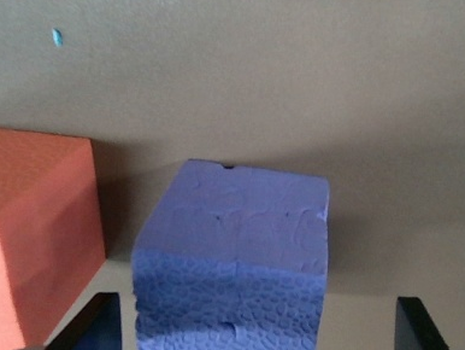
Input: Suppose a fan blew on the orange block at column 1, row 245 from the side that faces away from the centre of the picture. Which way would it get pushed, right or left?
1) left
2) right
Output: 2
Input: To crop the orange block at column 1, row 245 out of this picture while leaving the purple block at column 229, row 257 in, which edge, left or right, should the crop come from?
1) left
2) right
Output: 1
